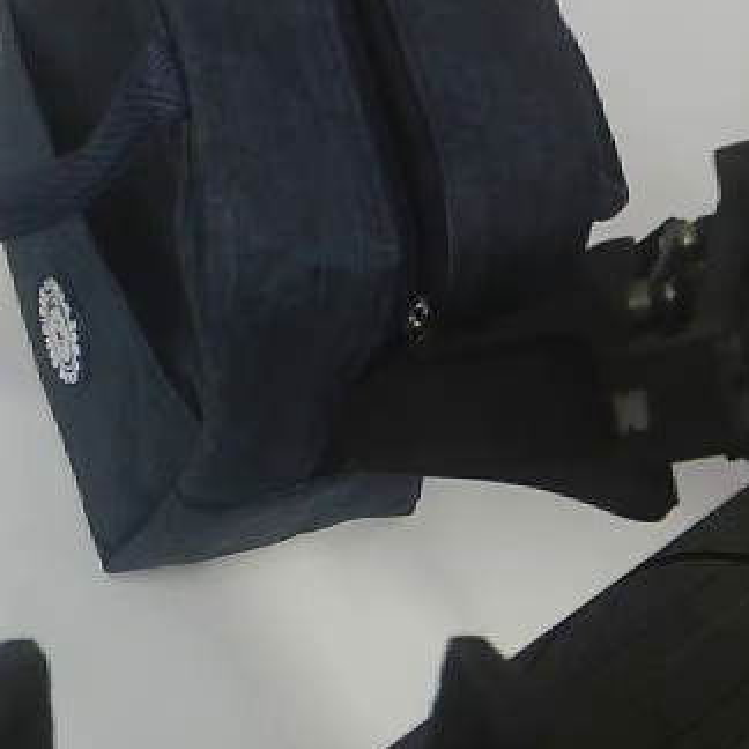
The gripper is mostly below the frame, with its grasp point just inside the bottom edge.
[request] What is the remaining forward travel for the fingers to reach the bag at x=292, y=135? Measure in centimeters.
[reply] Around 16.5 cm.
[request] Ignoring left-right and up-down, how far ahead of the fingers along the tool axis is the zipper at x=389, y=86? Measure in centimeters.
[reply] Around 18.1 cm.
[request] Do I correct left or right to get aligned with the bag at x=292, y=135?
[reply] Right.
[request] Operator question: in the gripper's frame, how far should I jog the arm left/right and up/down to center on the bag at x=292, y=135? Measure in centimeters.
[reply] Right: 1.3 cm; up: 4.0 cm.
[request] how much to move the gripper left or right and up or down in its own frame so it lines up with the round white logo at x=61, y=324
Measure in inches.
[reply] Left: 2.2 in; down: 1.3 in.
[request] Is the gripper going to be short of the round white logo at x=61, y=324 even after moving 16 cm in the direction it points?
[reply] Yes.
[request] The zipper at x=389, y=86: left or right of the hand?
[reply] Right.
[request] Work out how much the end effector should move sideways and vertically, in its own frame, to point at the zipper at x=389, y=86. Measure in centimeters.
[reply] Right: 3.6 cm; up: 4.9 cm.
